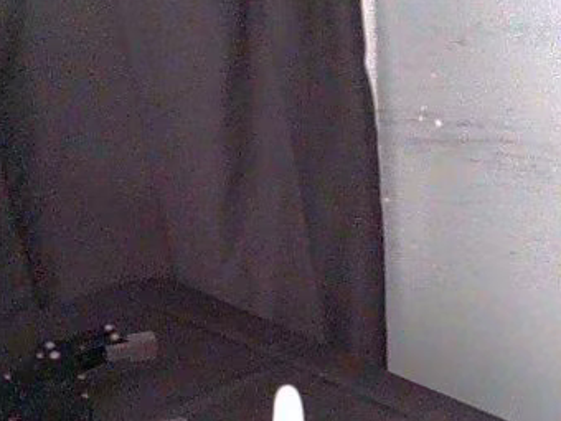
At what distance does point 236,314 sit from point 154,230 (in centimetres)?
19.4

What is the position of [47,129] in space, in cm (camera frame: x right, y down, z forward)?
(-28.2, -9.7, 77.9)

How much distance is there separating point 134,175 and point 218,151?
11.7 cm

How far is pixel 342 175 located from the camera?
905mm

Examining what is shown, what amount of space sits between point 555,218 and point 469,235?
11.7 cm

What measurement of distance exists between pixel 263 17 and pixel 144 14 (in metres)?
0.15

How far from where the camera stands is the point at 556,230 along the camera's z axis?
0.77 metres

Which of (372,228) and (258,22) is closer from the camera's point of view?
(258,22)

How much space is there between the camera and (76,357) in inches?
15.82

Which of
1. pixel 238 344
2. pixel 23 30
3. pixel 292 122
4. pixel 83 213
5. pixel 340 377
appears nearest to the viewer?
pixel 340 377

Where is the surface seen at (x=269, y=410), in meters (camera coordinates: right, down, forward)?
(-0.009, 0.173, 0.551)

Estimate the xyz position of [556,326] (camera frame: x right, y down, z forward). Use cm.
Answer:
(33.2, 14.0, 79.0)

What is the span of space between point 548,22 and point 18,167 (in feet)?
2.02

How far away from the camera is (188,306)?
2.624ft

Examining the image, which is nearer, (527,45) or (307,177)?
(527,45)

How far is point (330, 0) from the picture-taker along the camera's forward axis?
85.4cm

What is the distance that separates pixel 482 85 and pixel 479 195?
135 millimetres

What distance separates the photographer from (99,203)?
0.84 metres

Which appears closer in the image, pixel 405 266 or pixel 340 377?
pixel 340 377

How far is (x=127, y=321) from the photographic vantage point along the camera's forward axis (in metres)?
0.76

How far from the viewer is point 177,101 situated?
0.85m

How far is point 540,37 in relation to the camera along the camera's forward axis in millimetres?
732

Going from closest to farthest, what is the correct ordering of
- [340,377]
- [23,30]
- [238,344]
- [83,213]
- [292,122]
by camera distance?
[340,377]
[238,344]
[23,30]
[83,213]
[292,122]
